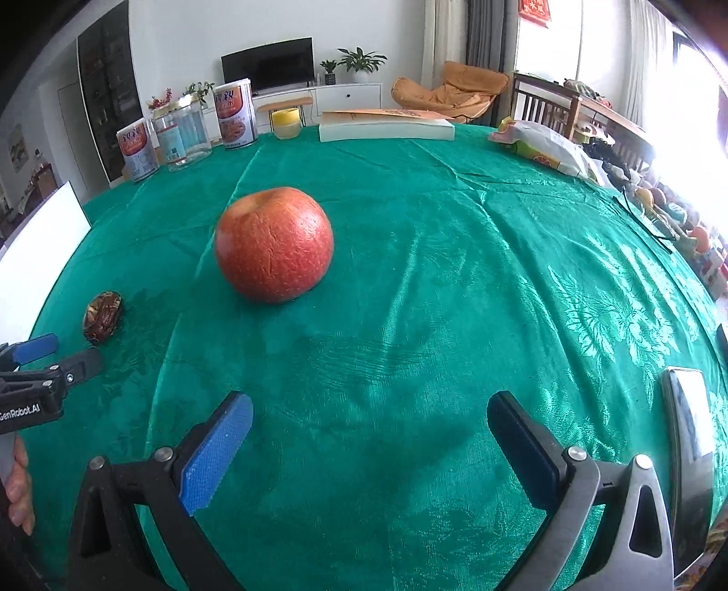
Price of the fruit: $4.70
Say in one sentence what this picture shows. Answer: A robot gripper faces a table with a green cloth, on which there are a red apple, a dark wrinkled item that looks like a dried date, and some containers, with a living room behind.
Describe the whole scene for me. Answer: A table covered in a shiny green cloth holds a red apple, a small brown wrinkled item, a phone-like device, and several jars and cans toward the back. Gripper jaws with blue pads reach in from the bottom, and part of another gripper shows at the left. Behind the table is a living room with a TV, potted plants, a tan chair and curtains.
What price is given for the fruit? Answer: The price given for the fruit is $4.70.
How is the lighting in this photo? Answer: The room is brightly lit, with strong, washed-out daylight coming in on the right.
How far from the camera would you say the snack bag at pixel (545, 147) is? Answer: 30.1 cm
